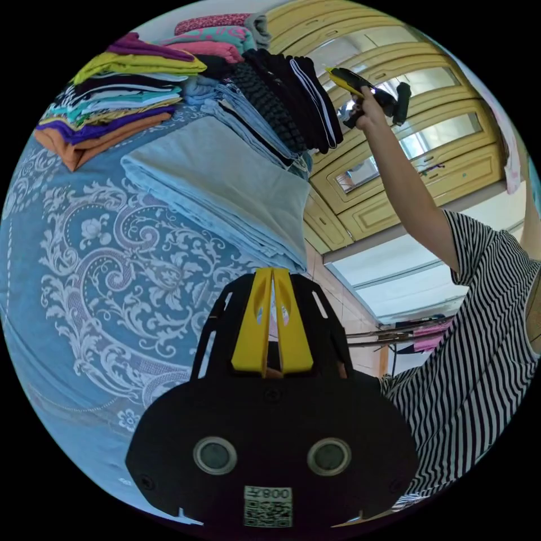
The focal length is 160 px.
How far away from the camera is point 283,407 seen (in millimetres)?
43
